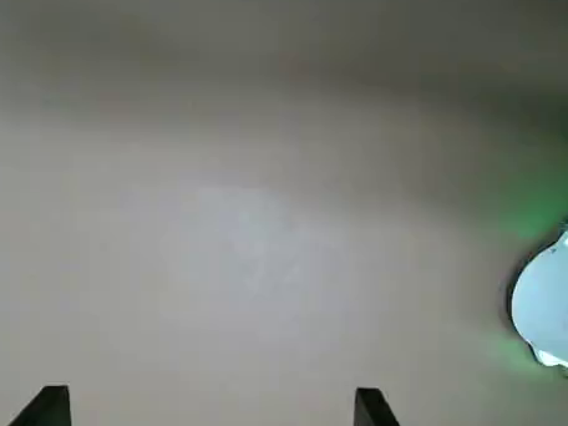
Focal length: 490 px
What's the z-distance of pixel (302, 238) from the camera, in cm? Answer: 55.8 centimeters
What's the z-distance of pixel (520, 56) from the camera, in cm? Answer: 59.4 centimeters
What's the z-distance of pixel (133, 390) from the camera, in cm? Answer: 53.3 centimeters
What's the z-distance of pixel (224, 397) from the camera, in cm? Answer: 56.4 centimeters
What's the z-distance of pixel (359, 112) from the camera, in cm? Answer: 55.3 centimeters
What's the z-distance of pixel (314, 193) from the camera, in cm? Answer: 55.4 centimeters
